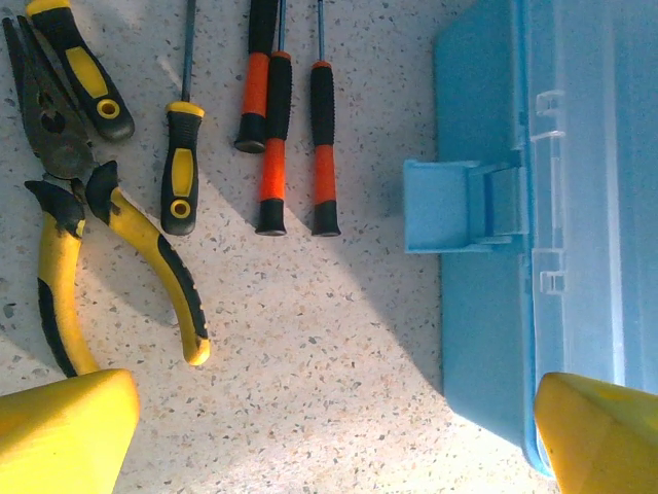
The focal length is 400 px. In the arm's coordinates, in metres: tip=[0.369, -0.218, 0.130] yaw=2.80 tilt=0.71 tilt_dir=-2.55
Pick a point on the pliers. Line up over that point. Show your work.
Pliers: pixel (53, 124)
Where the gripper would land: (228, 332)
Gap right in the image ≈ -0.075 m
Gap up in the image ≈ 0.089 m
Image right, in the arm's axes = (cos(yaw), sin(yaw)) = (cos(2.80), sin(2.80)) = (-0.942, 0.335)
Image up, in the arm's axes = (-sin(yaw), cos(yaw)) = (-0.335, -0.942)
Move = gap right · image right + gap up · image up = -0.075 · (-0.942, 0.335) + 0.089 · (-0.335, -0.942) = (0.041, -0.109) m
Goal = tip + move = (0.369, -0.218) + (0.041, -0.109) = (0.410, -0.327) m
Distance to move = √(0.041² + (-0.109)²) = 0.116 m
Lined up to begin with (within 0.02 m)? 0.116 ≥ 0.02, so no
